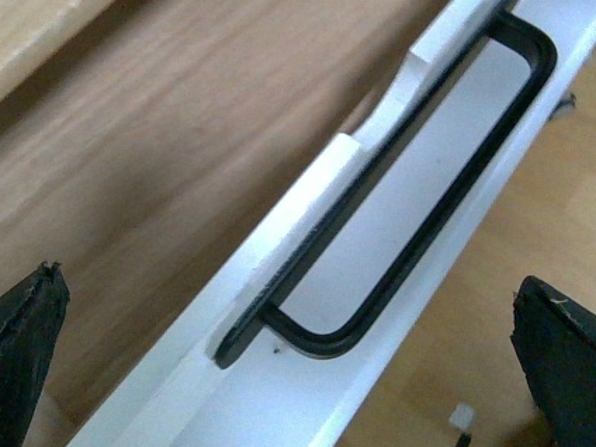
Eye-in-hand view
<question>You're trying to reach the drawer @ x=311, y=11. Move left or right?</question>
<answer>right</answer>
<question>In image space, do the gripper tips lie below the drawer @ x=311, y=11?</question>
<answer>yes</answer>
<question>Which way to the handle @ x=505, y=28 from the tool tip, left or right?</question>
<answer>right</answer>
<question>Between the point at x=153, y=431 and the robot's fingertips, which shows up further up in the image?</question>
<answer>the robot's fingertips</answer>
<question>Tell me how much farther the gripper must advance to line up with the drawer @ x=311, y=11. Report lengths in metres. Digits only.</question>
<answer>0.240</answer>
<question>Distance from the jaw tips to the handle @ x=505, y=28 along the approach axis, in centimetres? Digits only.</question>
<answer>16.5</answer>
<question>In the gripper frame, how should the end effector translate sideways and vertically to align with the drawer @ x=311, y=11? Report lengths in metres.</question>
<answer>0.039 to the right / 0.021 down</answer>
